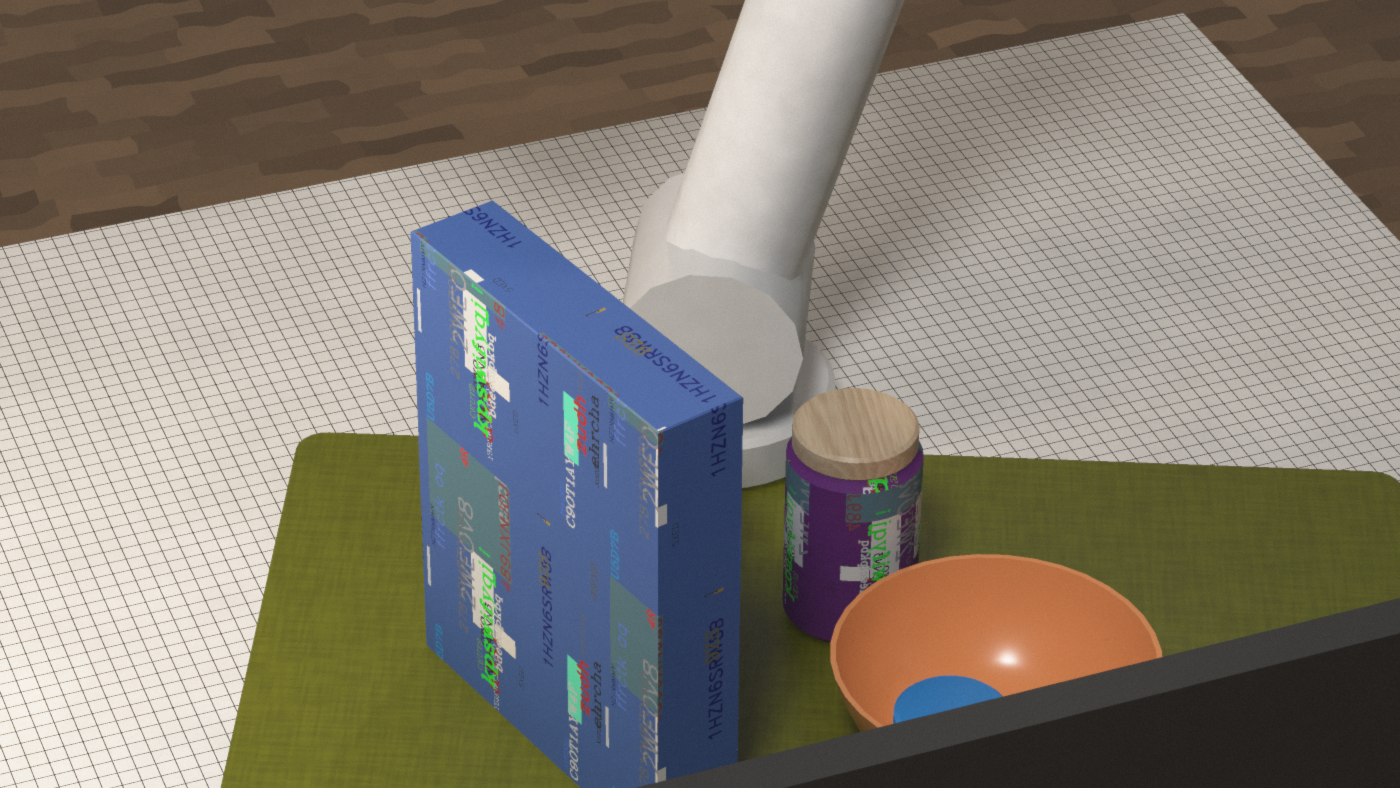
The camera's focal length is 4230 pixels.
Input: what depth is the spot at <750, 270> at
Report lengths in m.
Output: 2.36
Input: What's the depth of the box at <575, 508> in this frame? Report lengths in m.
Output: 2.10
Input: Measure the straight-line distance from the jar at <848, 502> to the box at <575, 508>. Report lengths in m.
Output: 0.20
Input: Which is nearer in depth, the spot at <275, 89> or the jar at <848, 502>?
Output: jar at <848, 502>
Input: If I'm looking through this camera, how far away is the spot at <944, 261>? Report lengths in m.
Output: 2.62
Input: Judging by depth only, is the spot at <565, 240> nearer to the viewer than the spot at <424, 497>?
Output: No.
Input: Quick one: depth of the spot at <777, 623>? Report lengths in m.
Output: 2.32
